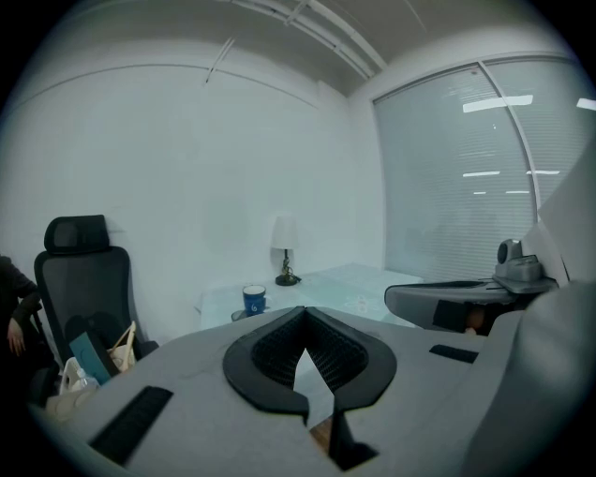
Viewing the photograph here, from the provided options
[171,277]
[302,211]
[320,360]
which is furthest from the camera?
[302,211]

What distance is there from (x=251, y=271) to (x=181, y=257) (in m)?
0.372

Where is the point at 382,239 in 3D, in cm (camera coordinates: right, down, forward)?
(68.9, 0.7, 104.7)

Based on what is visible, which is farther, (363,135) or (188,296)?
(363,135)

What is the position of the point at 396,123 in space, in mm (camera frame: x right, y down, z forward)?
(820, -970, 836)

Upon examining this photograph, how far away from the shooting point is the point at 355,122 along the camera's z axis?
1149mm

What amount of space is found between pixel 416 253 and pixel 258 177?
1177 mm

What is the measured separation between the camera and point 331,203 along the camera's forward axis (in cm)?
106.5

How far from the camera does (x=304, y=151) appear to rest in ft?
2.998

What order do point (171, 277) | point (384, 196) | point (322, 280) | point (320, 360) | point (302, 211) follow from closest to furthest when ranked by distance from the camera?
point (320, 360) < point (171, 277) < point (322, 280) < point (302, 211) < point (384, 196)

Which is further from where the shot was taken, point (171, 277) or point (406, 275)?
point (406, 275)

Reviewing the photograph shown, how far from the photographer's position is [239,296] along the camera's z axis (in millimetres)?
596

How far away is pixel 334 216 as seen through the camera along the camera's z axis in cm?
108.4

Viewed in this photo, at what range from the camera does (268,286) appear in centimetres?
73.6

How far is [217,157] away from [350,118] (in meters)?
1.413

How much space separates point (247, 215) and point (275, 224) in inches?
6.62

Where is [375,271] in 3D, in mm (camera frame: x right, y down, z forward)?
(590, 252, 986)

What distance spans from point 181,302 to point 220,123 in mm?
987

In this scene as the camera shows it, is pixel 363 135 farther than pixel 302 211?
Yes

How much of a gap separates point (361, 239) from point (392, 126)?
104.8 centimetres

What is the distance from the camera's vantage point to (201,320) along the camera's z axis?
1.290 feet

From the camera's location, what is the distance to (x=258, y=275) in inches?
31.06

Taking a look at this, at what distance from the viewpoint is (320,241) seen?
1.025 m
